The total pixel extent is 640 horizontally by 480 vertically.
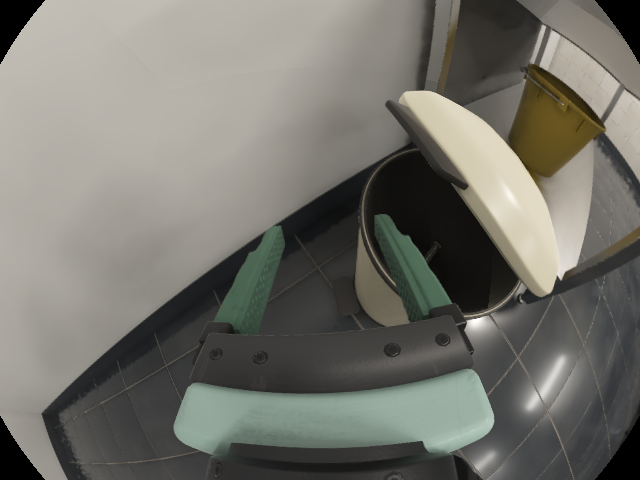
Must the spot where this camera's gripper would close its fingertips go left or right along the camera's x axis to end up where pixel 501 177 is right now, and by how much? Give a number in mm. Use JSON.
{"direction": "right", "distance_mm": 99}

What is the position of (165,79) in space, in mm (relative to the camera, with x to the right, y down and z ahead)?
(-189, -197, 170)

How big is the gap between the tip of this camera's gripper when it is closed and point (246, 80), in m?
0.25

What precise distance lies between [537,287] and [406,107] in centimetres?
15.7

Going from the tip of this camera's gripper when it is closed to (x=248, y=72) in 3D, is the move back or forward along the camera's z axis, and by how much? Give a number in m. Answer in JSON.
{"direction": "forward", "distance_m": 0.064}

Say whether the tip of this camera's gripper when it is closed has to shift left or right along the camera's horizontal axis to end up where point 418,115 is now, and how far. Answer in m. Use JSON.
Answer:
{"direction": "right", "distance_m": 0.060}

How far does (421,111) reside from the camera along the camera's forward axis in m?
0.12

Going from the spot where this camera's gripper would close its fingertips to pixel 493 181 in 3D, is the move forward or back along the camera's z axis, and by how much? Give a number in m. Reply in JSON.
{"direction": "back", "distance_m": 0.074}

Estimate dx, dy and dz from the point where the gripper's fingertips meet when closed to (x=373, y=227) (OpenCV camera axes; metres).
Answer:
(0.103, -0.018, 0.275)

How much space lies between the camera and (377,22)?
0.24m

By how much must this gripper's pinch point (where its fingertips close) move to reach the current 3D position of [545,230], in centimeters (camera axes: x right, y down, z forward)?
(15.0, 0.1, -7.3)

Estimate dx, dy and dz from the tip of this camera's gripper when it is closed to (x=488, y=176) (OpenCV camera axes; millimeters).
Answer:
(89, -28, -73)

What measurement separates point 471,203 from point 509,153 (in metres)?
0.07

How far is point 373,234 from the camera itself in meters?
0.48

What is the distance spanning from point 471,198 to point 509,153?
7.4 cm

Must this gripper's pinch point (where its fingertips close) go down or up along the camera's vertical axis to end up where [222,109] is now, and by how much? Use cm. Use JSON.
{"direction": "up", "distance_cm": 17.9}

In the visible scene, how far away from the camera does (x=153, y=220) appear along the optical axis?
312mm

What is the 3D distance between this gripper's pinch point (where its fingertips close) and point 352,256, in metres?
0.44

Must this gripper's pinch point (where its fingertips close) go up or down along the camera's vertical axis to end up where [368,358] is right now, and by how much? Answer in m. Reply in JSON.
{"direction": "down", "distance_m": 0.039}

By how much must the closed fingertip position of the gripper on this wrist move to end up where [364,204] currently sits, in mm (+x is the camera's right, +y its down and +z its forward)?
(46, -35, 88)
